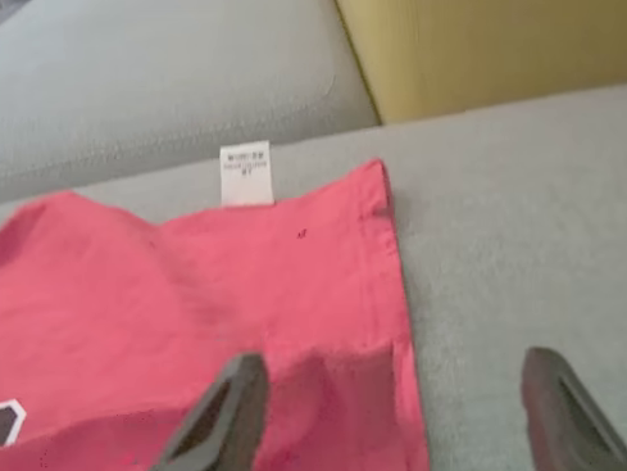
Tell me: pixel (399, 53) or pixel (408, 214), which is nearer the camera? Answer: pixel (408, 214)
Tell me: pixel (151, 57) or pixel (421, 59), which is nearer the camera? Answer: pixel (421, 59)
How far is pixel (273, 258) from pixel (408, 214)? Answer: 6.9 cm
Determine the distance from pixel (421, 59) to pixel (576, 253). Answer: 31.5 cm
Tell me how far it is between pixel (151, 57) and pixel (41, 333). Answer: 48.4 cm
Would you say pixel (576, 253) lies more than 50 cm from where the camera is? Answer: no
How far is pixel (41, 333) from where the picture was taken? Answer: 27.8 cm
